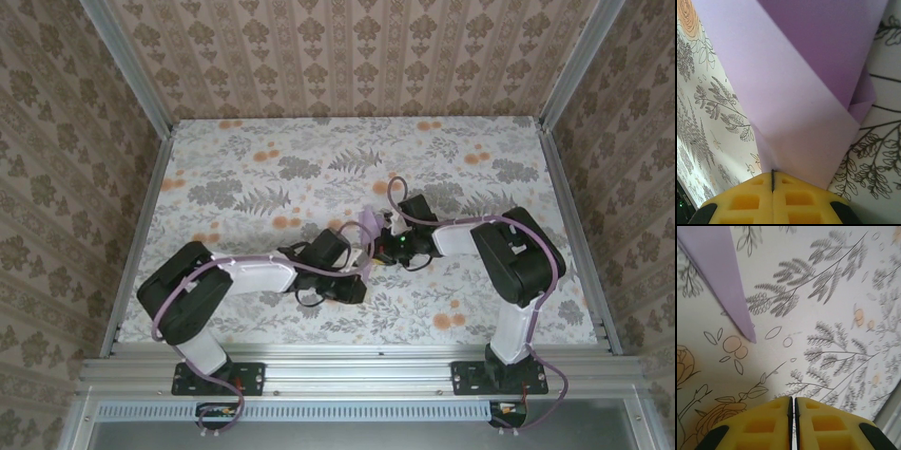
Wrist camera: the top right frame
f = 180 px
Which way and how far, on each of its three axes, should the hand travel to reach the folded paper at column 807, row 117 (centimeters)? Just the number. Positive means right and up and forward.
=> [+1.1, +4.3, -1.3]
